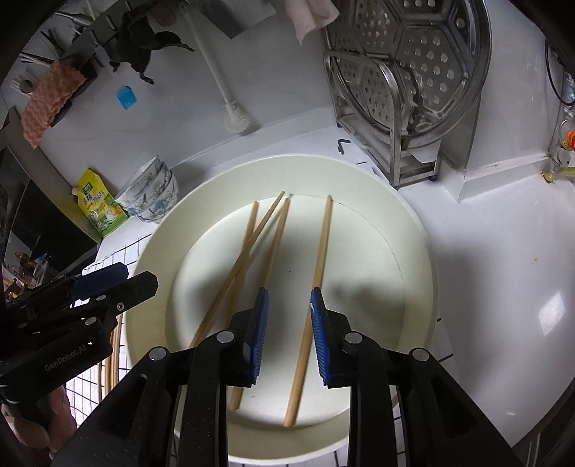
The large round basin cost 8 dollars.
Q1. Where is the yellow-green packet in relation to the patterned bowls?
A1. The yellow-green packet is next to the patterned bowls, on their left.

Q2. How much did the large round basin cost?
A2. 8 dollars

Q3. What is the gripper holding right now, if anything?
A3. The gripper does not appear to be holding anything.

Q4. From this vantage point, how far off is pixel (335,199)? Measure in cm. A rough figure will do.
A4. 25 centimeters

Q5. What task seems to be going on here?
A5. Moving wooden sticks into or out of a basin

